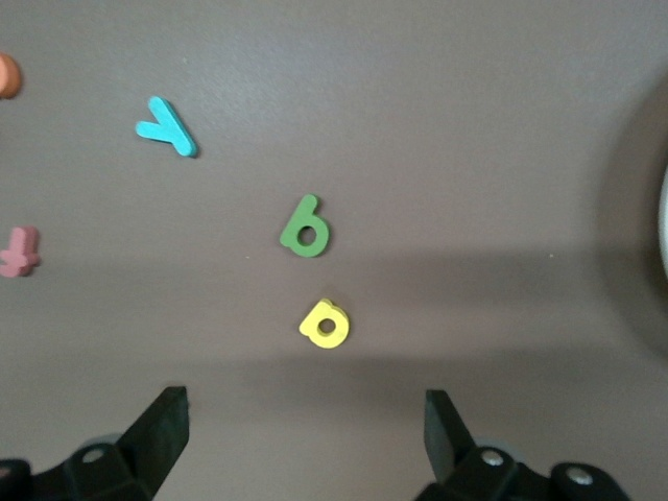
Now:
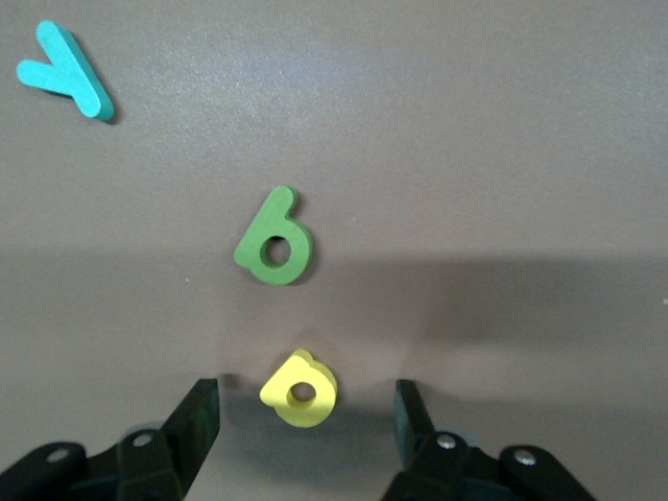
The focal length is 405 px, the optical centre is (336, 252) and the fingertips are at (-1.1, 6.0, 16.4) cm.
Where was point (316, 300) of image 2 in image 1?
[333, 266]
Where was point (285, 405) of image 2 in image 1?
[316, 334]
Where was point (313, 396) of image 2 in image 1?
[333, 327]
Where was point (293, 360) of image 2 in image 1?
[320, 305]
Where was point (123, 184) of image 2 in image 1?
[204, 197]
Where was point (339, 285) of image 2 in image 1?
[348, 257]
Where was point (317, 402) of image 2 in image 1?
[337, 331]
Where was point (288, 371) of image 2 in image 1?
[317, 312]
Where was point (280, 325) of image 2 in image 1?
[310, 283]
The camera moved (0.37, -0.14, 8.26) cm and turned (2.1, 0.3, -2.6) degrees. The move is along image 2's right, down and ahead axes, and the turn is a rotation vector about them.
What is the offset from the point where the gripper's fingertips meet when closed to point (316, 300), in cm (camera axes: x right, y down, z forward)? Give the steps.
Match in image 1: (333, 266)
Lens distortion: small
With the camera's turn undone = (333, 266) rotated by (-2.1, -0.3, 2.6) degrees = (330, 281)
Disparity in y = 281 - 300 = -19 px
Pixels from centre = 281 - 252 = 29 px
Depth = (focal length * move down - pixels from centre * move ahead) / disparity = (405 * (-0.14) - 29 * 8.26) / (-19) = (-56.7 - 239.54) / (-19) = -296.24 / (-19) = 15.6 cm
Right of the camera = (x - centre x) * depth / focal length = (316 - 336) * 15.6 / 405 = -0.8 cm
Down from the camera = (y - centre y) * depth / focal length = (300 - 252) * 15.6 / 405 = 1.8 cm
From the fingertips = (right, down, depth) - fingertips = (-0.8, 1.8, 15.6) - (-1.1, 6.0, 16.4) = (0.3, -4.2, -0.8) cm
Between the fingers? no
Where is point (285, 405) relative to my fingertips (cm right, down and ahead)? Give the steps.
Match in image 1: (316, 334)
Lens distortion: small
With the camera's turn undone = (316, 334) rotated by (-2.1, -0.3, 2.6) degrees = (310, 349)
Disparity in y = 349 - 405 = -56 px
Pixels from centre = 349 - 252 = 97 px
Depth = (focal length * move down - pixels from centre * move ahead) / disparity = (405 * (-0.14) - 97 * 8.26) / (-56) = (-56.7 - 801.22) / (-56) = -857.92 / (-56) = 15.3 cm
Right of the camera = (x - centre x) * depth / focal length = (285 - 336) * 15.3 / 405 = -1.9 cm
Down from the camera = (y - centre y) * depth / focal length = (405 - 252) * 15.3 / 405 = 5.8 cm
From the fingertips = (right, down, depth) - fingertips = (-1.9, 5.8, 15.3) - (-1.1, 6.0, 16.4) = (-0.8, -0.2, -1.1) cm
Between the fingers? yes
